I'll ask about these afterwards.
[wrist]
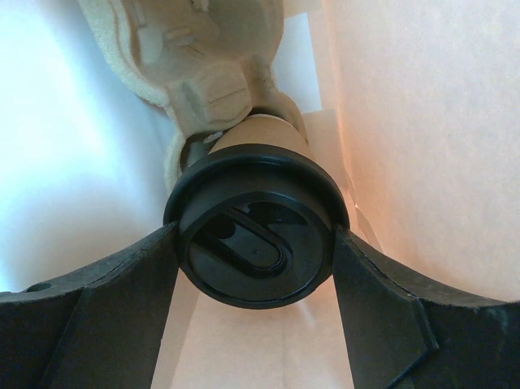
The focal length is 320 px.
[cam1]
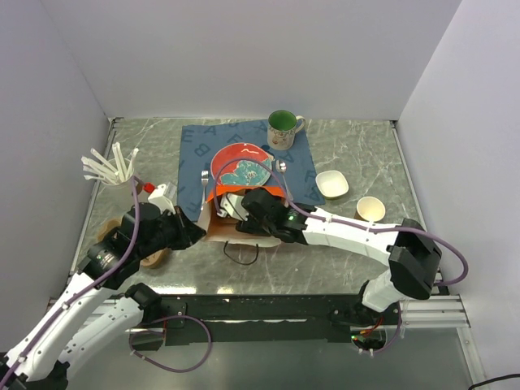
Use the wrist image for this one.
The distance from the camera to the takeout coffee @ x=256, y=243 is 0.14 m.
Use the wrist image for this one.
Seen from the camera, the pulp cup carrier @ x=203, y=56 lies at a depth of 0.20 m.
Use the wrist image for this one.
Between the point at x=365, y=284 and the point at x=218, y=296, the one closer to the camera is the point at x=365, y=284.
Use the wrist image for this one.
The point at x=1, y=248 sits 0.22 m from the camera.
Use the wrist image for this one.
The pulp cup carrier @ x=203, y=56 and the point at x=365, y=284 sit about 0.17 m from each other.
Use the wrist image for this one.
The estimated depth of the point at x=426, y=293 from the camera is 0.07 m.
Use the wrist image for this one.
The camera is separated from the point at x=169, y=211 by 0.14 m.
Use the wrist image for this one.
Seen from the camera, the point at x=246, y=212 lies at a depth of 0.13 m.
